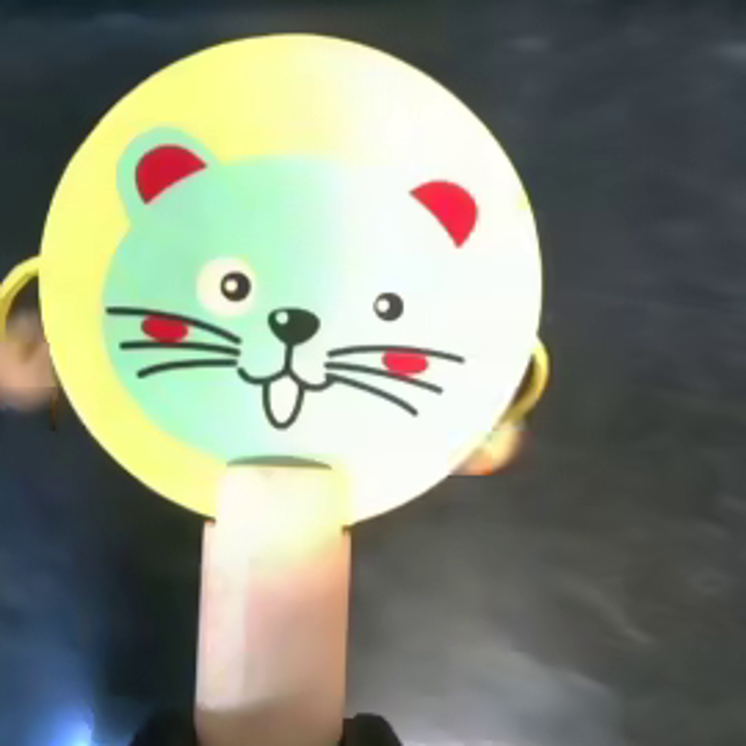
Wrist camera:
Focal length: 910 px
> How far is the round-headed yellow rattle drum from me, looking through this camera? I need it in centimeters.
7.7
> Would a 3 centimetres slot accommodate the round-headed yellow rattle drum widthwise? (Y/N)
N
